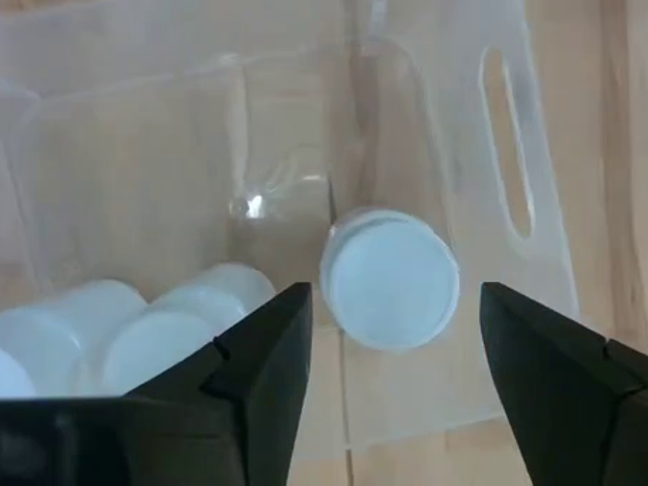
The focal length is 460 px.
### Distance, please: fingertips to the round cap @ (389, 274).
0.016m

